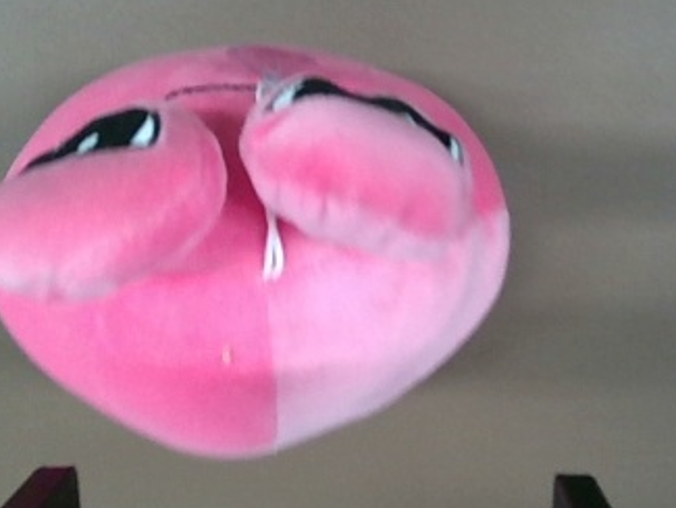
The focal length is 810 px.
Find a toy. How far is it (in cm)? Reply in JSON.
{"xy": [240, 242], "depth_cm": 23.2}
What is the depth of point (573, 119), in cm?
36.5
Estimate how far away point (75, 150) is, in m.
0.192
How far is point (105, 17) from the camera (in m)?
0.348
